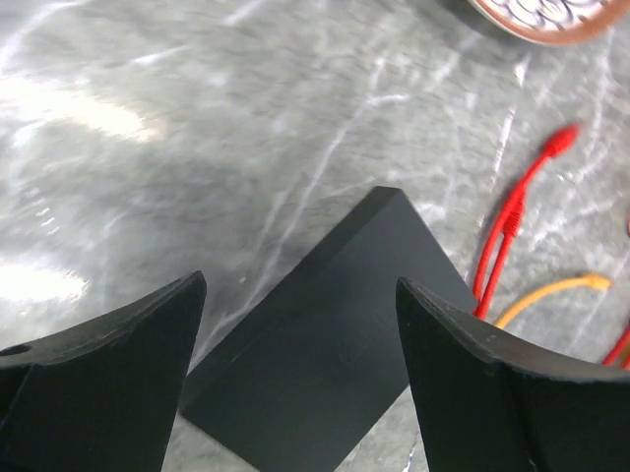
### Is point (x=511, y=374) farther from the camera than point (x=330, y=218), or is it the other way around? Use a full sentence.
In this photo, of point (x=511, y=374) and point (x=330, y=218), the more distant one is point (x=330, y=218).

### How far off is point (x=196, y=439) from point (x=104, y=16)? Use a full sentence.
The Euclidean distance from point (x=104, y=16) to point (x=196, y=439) measures 0.213 m.

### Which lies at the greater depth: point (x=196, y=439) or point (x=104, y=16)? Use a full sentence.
Between point (x=196, y=439) and point (x=104, y=16), the greater distance from the camera belongs to point (x=196, y=439).

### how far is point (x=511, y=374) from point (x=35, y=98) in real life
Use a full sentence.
The segment joining point (x=35, y=98) and point (x=511, y=374) has a length of 0.192 m.

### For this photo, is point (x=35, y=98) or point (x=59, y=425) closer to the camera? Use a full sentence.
Weighing point (x=35, y=98) against point (x=59, y=425) for camera distance, the nearer is point (x=59, y=425).

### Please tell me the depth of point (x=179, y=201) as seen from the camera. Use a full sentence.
The estimated depth of point (x=179, y=201) from the camera is 0.187 m.

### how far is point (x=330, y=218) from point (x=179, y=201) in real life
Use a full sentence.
The distance separating point (x=179, y=201) and point (x=330, y=218) is roughly 0.082 m.

